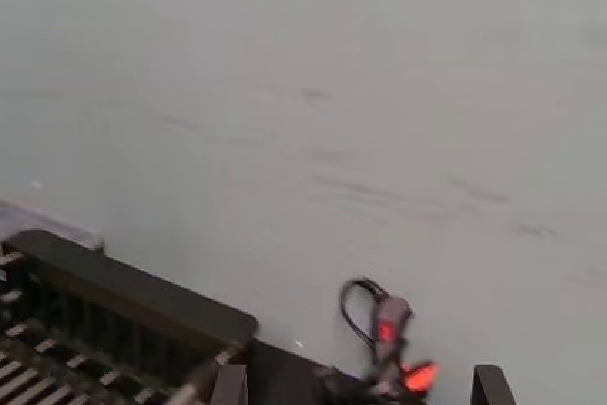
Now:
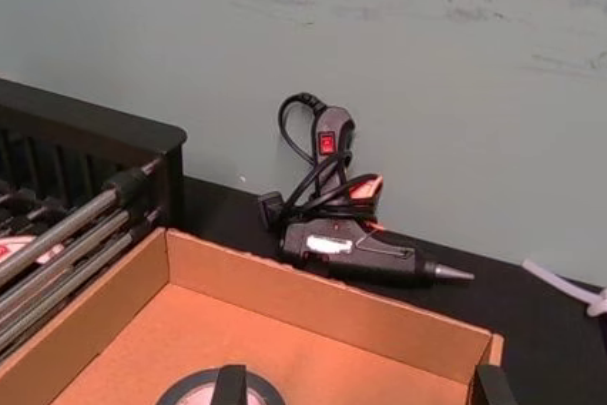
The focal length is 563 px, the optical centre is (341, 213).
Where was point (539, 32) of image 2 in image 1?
[592, 251]
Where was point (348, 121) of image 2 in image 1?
[407, 311]
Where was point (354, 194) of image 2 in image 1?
[409, 383]
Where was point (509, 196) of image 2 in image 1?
[561, 391]
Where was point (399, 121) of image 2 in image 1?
[456, 313]
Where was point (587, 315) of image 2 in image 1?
out of view
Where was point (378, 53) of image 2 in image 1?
[439, 252]
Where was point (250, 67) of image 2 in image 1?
[317, 250]
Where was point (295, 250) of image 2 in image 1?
out of view
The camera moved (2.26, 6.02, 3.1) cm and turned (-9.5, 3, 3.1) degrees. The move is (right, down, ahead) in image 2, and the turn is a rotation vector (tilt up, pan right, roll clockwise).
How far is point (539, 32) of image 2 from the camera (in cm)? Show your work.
In image 1: (592, 251)
Lens distortion: small
Corrected for the turn = (592, 251) rotated by (9.5, -3, -3.1) degrees = (558, 145)
Shift in y = 145 - 32 = 113 px
Pixels from centre = 145 - 213 = -68 px
Depth = (focal length × move down - pixels from centre × move ahead) / shift = (563 × 6.02 - (-68) × 3.1) / 113 = (3389.26 - (-210.8)) / 113 = 3600.06 / 113 = 31.9 cm
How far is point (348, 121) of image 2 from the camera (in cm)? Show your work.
In image 1: (407, 311)
Lens distortion: small
Corrected for the turn = (407, 311) rotated by (9.5, -3, -3.1) degrees = (379, 214)
Shift in y = 214 - 121 = 93 px
Pixels from centre = 214 - 213 = 1 px
Depth = (focal length × move down - pixels from centre × move ahead) / shift = (563 × 6.02 - 1 × 3.1) / 93 = (3389.26 - 3.1) / 93 = 3386.16 / 93 = 36.4 cm
